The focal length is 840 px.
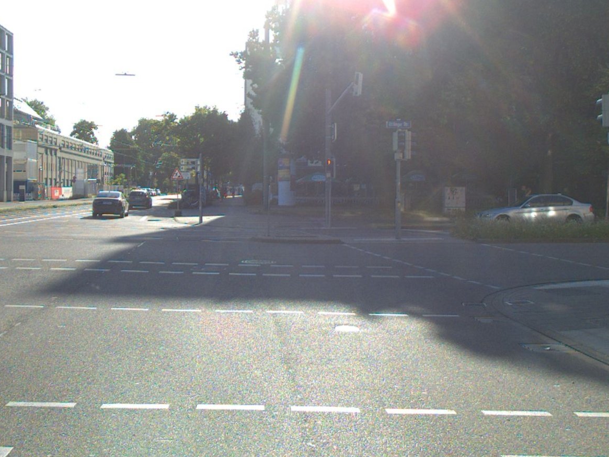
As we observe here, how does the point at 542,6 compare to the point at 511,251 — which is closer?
the point at 511,251

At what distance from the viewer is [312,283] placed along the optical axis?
49.6ft

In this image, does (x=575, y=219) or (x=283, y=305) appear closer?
(x=283, y=305)

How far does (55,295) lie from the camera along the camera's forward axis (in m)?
12.4

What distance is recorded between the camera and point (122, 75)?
54876mm

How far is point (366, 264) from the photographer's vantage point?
1852cm

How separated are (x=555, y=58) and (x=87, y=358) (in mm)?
44189

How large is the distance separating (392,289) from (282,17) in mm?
38856

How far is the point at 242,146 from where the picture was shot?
256ft

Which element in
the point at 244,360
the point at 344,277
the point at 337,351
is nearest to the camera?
the point at 244,360

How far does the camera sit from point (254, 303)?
39.7ft

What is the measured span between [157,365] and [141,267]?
951cm

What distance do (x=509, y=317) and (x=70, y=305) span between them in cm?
591

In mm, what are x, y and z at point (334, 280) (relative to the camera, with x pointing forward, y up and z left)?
(15599, -908, -550)

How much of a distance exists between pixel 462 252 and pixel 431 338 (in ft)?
39.3

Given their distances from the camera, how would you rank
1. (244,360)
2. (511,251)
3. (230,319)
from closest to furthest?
(244,360) < (230,319) < (511,251)

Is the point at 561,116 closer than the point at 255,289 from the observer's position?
No

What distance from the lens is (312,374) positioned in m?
7.57

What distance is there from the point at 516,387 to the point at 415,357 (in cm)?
152

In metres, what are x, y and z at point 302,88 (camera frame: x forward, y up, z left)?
(48.84, 7.74, 0.13)

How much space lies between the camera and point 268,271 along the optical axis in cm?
1697

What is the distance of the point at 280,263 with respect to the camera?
18.5 meters

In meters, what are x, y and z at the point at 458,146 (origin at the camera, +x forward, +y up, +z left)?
(46.78, 4.32, -8.49)
